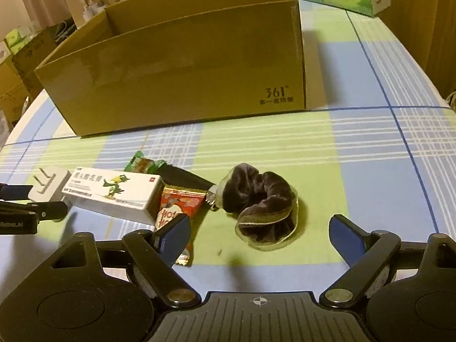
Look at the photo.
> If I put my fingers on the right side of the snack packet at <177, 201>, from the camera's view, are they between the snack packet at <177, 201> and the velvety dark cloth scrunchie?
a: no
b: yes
b
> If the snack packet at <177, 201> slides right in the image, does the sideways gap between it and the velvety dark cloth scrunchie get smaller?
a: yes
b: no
a
